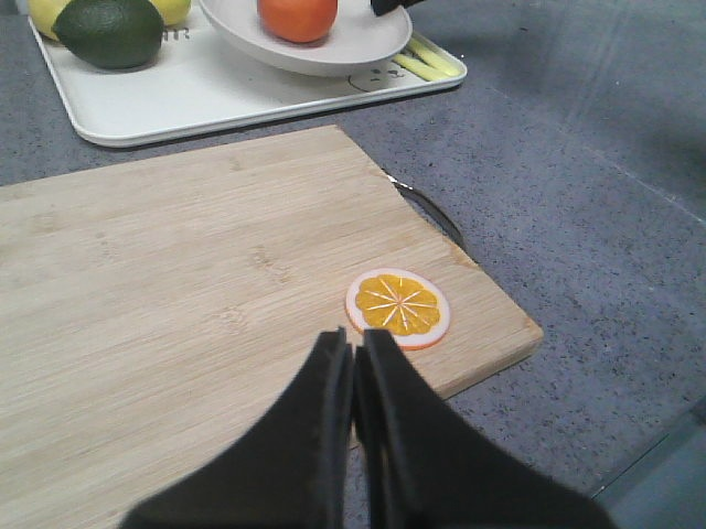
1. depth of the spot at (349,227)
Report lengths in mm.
349 mm
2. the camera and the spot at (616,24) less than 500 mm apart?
No
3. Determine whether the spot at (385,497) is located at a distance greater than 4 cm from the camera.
Yes
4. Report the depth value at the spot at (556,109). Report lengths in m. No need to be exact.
0.55 m
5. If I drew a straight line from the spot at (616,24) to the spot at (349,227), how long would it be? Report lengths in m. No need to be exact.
0.63 m
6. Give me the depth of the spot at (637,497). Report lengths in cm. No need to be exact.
25 cm
